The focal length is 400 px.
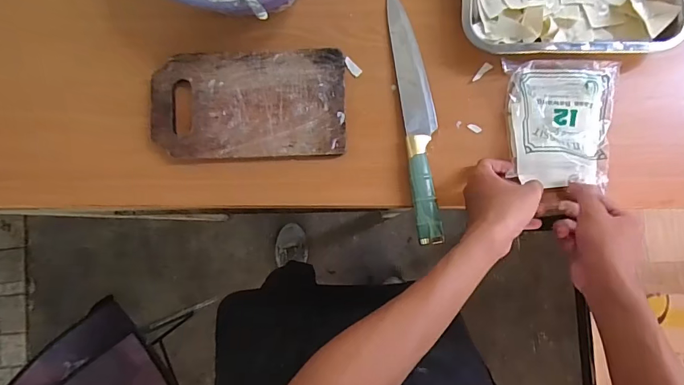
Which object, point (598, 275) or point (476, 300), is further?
point (476, 300)

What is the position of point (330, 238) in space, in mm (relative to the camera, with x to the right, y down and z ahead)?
(-37, 157, 1361)

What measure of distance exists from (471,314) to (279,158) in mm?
1112

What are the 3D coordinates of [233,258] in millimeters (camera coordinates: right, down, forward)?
(-353, 219, 1328)

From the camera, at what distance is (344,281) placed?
1.349 metres

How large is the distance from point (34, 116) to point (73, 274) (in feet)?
3.346

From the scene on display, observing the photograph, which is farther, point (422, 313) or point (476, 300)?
point (476, 300)

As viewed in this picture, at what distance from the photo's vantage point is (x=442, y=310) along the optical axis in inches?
13.15

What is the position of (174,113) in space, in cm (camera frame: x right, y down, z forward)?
(-21.0, -9.9, 51.8)

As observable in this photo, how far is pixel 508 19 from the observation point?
482 millimetres

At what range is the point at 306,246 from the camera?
1.361 meters

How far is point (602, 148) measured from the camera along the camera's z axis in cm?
45.5

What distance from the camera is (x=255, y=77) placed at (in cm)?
50.6

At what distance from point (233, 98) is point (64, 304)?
1.295 meters

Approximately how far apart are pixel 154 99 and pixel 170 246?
106.7cm

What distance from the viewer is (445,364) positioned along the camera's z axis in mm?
432

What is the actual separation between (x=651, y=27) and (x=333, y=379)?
52.1cm

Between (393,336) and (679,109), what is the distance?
45.5 centimetres

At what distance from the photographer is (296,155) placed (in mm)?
492

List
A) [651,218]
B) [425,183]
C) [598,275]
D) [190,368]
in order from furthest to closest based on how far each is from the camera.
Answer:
[190,368] > [651,218] > [425,183] > [598,275]

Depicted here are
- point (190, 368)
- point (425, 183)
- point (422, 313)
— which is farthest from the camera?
point (190, 368)

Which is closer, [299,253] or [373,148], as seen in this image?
[373,148]

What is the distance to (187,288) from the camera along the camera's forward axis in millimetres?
1441
